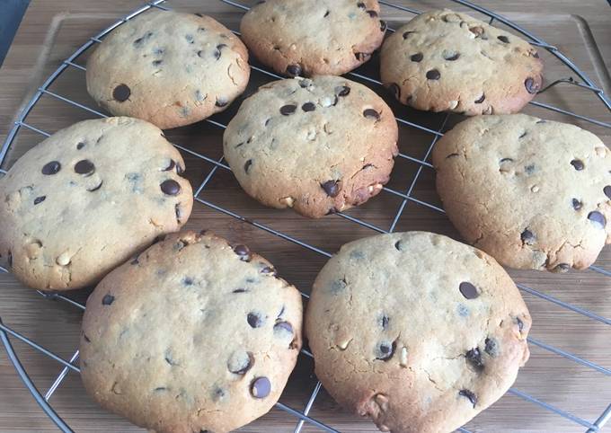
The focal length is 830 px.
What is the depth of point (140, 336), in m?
0.383
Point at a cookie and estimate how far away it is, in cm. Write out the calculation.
Pixel: (313, 144)
Edges: (225, 147), (395, 140)
Apparent size = √((395 − 225)² + (147 − 140)²) = 170 px
Real size ≈ 9.0 cm
Distance = focal length × real size ÷ apparent size = 830 × 9.0 ÷ 170 = 43.9 cm
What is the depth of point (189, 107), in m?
0.460
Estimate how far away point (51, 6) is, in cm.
55.2
